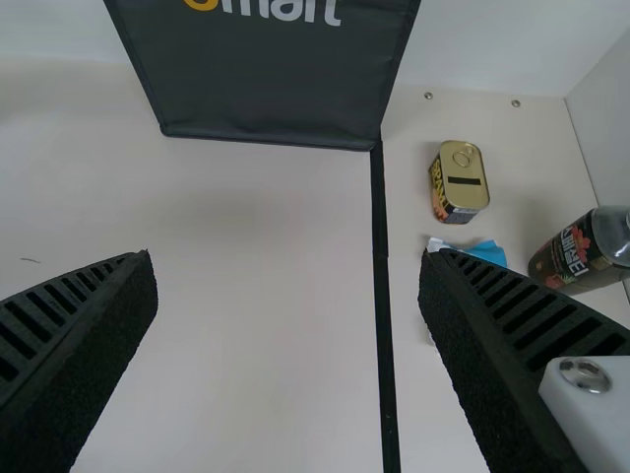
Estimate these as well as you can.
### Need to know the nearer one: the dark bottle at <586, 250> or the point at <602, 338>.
point at <602, 338>

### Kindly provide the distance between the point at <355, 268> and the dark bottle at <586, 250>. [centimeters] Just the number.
23.8

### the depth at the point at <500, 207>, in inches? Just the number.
20.2

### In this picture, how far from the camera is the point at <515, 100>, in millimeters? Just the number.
597

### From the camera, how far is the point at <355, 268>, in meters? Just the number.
0.463

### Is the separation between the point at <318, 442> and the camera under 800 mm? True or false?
true

